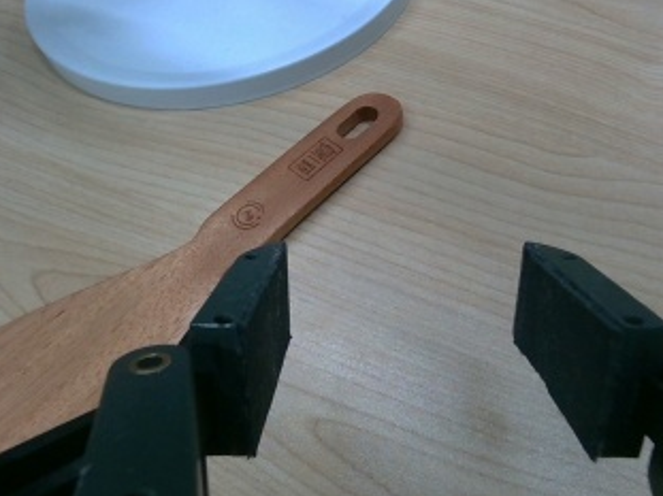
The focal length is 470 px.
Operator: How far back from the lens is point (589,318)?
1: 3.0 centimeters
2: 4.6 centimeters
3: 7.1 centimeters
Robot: 3
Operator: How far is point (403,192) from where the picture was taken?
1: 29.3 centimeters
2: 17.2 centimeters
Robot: 2
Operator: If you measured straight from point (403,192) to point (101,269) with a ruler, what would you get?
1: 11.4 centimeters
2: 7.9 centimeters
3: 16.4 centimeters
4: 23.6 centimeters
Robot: 1
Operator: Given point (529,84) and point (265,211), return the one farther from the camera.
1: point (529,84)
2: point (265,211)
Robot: 1
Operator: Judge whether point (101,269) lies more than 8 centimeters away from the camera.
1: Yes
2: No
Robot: 1
